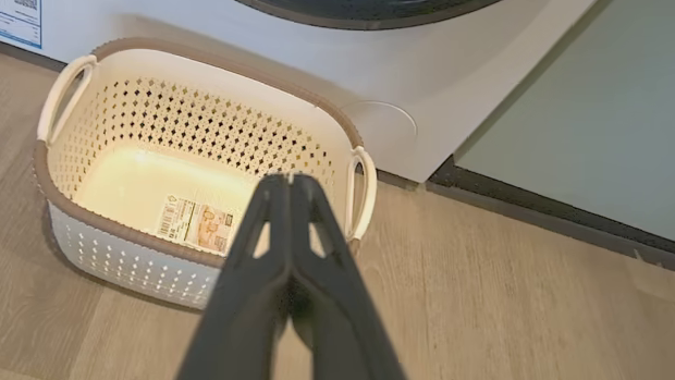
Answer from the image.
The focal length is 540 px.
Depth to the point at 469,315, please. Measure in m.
0.708 meters
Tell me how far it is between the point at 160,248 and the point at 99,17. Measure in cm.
31.5 centimeters
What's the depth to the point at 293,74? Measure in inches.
24.5 inches
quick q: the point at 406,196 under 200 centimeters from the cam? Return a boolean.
true
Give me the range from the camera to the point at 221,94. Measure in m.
0.600 meters
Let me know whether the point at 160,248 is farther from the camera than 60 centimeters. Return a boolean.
false
